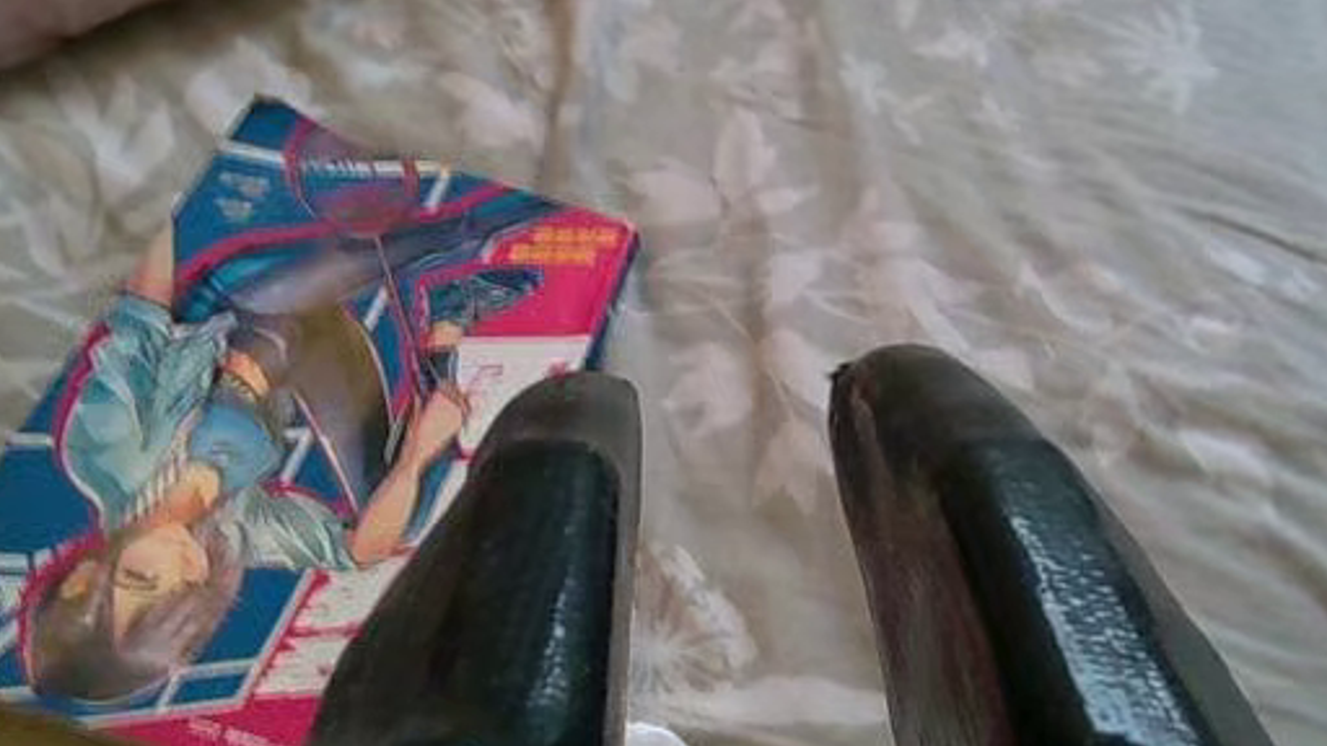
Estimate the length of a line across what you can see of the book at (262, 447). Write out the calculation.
True size ≈ 20.7 cm
Edge pixels: (68, 718), (460, 171)
Size in the image = √((460 - 68)² + (718 - 171)²) = 673 px
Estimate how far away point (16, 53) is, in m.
0.374
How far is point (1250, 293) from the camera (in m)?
0.408
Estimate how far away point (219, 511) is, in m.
0.299
